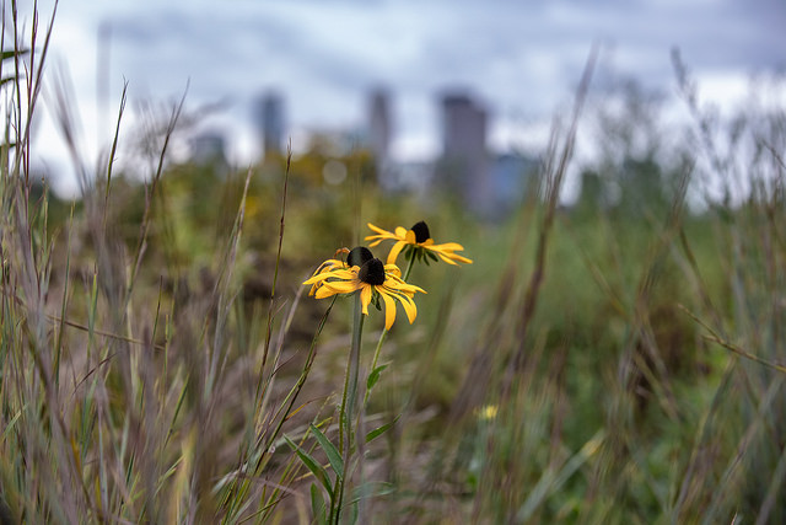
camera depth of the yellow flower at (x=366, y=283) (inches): 26
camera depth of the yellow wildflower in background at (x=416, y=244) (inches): 29
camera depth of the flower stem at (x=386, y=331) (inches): 26
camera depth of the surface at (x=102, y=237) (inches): 22
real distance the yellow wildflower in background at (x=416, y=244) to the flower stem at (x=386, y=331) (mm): 94
